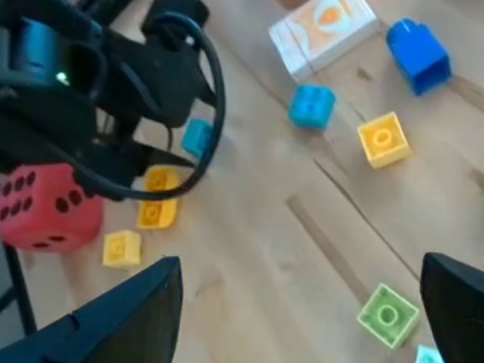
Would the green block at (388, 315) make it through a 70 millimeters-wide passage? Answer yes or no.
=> Yes
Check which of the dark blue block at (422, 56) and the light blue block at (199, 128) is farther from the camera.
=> The light blue block sits farther back.
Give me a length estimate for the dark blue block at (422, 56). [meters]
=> Maybe 0.060 meters.
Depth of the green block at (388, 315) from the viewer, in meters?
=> Around 0.302 meters.
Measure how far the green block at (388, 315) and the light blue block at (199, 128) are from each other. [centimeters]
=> Estimated: 24.9 centimeters.
